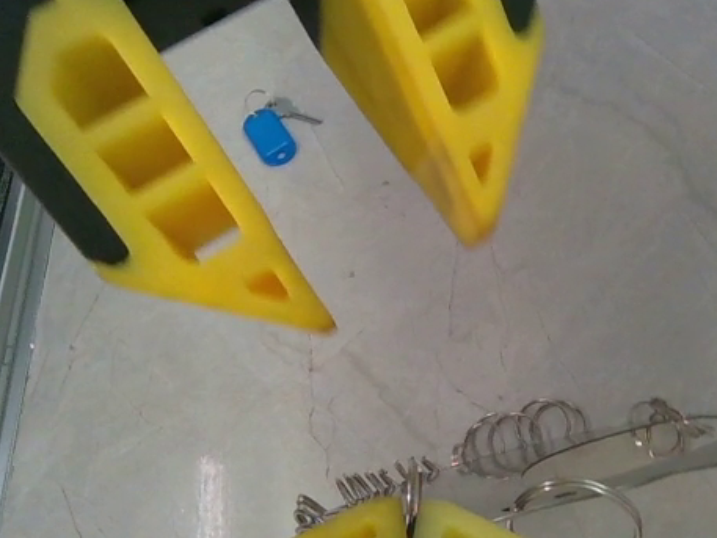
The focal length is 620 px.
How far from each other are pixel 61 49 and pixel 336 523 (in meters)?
0.074

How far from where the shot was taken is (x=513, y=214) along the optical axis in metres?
0.314

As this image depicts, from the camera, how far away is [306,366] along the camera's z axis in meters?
0.292

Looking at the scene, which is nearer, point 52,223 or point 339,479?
point 339,479

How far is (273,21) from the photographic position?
17.71 inches

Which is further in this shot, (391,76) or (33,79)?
(391,76)

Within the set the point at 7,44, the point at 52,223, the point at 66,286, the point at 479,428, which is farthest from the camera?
the point at 52,223

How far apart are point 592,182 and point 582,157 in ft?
0.059

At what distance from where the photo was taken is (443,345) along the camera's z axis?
0.282 meters

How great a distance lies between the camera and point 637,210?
0.299m

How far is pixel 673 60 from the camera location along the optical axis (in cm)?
34.9

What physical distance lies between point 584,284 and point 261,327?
15.8 cm

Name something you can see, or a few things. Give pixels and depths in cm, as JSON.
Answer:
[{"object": "blue-headed key", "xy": [269, 135], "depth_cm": 37.4}]

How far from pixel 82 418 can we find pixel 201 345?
66 mm

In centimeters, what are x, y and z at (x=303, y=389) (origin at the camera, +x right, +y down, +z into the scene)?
(-2.5, 5.6, 28.5)

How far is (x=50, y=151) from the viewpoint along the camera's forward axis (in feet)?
0.294

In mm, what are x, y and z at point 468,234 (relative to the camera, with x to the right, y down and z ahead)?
(21, -7, 118)

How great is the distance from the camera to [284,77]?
413 millimetres
